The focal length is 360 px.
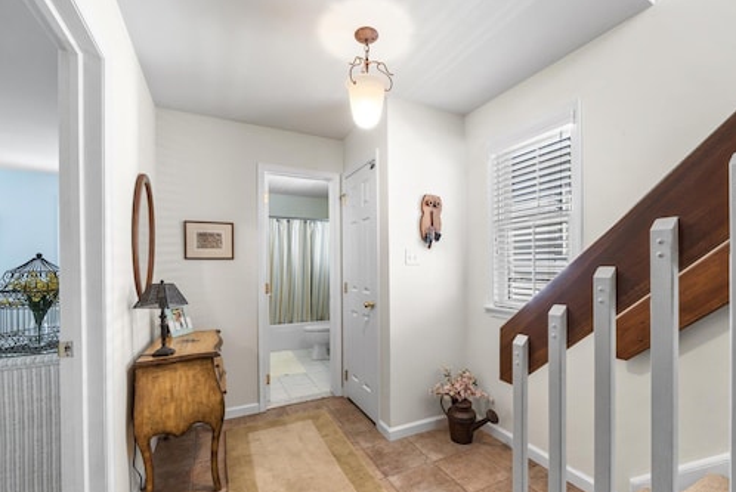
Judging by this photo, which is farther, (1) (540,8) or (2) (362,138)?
(2) (362,138)

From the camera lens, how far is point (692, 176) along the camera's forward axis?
21.5 inches

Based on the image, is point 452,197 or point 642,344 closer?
point 642,344

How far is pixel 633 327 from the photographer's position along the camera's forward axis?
5.22 feet

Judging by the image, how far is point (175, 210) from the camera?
2817 millimetres

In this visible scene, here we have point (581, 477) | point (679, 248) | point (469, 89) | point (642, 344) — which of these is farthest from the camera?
point (469, 89)

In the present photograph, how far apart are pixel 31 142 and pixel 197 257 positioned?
216cm

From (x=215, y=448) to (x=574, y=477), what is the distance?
198 centimetres

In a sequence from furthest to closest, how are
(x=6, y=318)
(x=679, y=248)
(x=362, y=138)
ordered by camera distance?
1. (x=6, y=318)
2. (x=362, y=138)
3. (x=679, y=248)

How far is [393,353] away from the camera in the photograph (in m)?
2.52

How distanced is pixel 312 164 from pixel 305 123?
1.24 feet

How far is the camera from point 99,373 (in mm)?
1404

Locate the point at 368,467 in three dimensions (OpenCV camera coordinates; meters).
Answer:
(0.01, 1.35, 2.14)

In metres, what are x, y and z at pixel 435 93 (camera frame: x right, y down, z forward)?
(0.47, -1.05, 2.56)

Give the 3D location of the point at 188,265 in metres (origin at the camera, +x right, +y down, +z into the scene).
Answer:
(-1.38, 0.16, 2.84)

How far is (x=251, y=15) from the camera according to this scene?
1.83 metres

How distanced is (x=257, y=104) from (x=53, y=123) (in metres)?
1.81

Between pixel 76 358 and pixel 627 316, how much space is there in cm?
227

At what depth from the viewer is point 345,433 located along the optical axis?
2580 mm

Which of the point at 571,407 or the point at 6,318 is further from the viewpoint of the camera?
the point at 6,318

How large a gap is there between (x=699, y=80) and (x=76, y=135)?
8.23 feet

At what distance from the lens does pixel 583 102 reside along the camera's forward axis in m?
1.99

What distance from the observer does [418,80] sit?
2.40 metres
